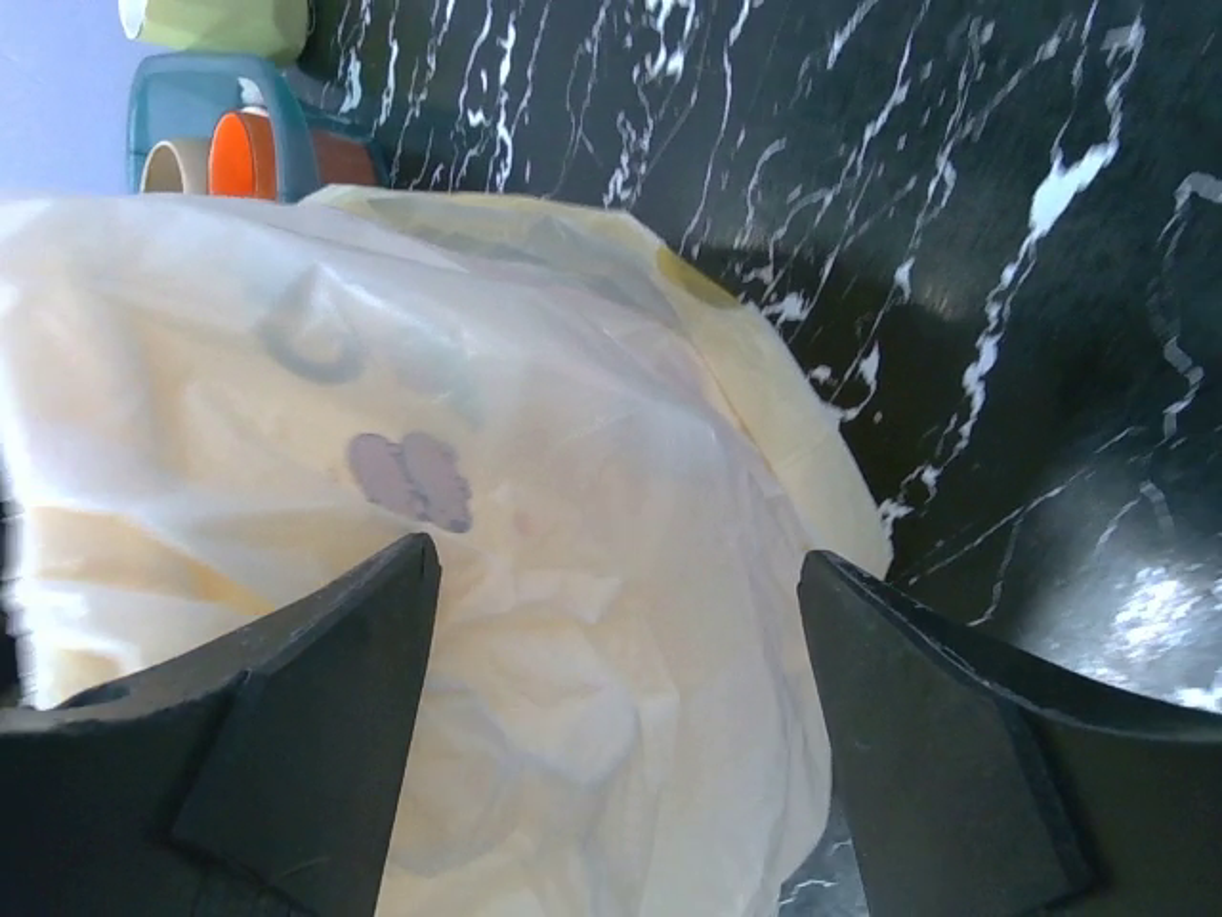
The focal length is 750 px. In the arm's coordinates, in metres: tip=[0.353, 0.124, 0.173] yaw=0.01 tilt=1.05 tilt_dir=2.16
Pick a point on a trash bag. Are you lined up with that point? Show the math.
Trash bag: pixel (252, 392)
Spot straight below the gripper: (927, 498)
Gap right in the picture ≈ -0.050 m
Gap up in the picture ≈ 0.034 m
Picture right, in the arm's axes = (cos(yaw), sin(yaw)) = (cos(0.01), sin(0.01)) = (1.000, 0.010)
Picture up, in the arm's axes = (-sin(yaw), cos(yaw)) = (-0.010, 1.000)
Move = gap right × picture right + gap up × picture up = -0.050 × (1.000, 0.010) + 0.034 × (-0.010, 1.000) = (-0.050, 0.034) m
Target = tip + move = (0.353, 0.124) + (-0.050, 0.034) = (0.303, 0.158) m
Length of the move = √((-0.050)² + 0.034²) = 0.060 m
Lined up (within 0.02 m)? 0.060 ≥ 0.02, so no
